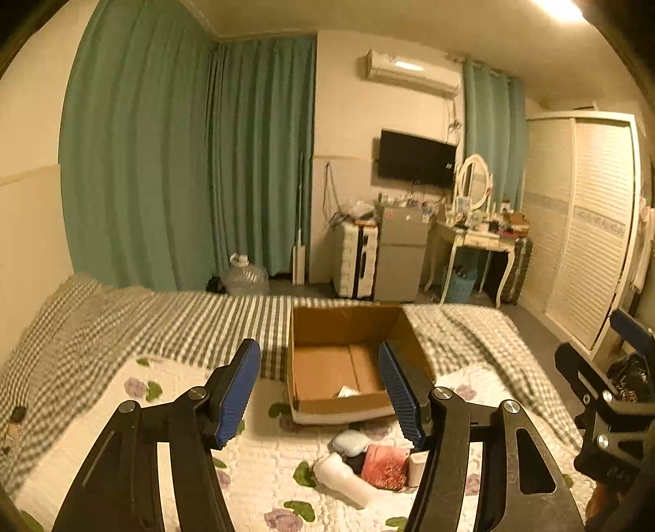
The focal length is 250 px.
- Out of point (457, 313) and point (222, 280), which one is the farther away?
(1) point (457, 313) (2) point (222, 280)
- (2)
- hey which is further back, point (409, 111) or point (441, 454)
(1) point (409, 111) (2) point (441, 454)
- (1)
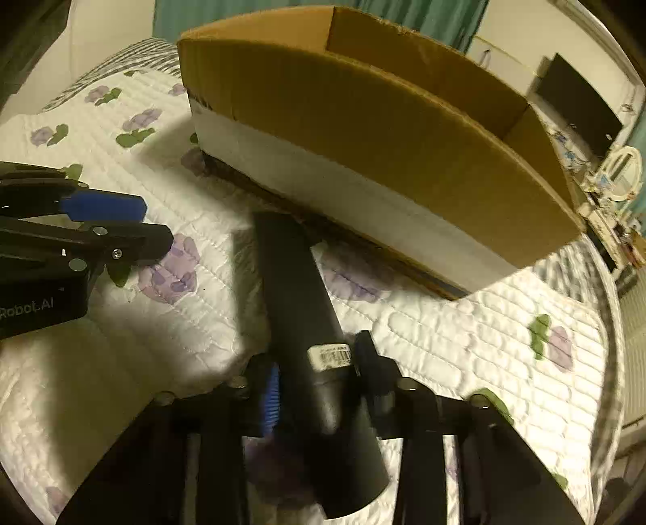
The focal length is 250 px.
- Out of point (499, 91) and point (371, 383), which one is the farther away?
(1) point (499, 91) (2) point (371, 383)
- (1)
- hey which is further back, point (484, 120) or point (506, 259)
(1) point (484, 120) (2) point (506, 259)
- (1)
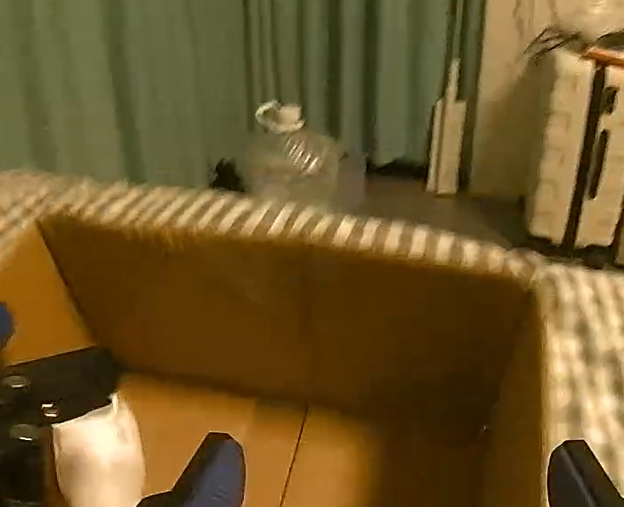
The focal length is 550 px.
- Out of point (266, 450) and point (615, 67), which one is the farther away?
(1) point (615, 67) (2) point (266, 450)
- (1)
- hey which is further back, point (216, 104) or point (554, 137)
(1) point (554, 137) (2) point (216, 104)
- (2)
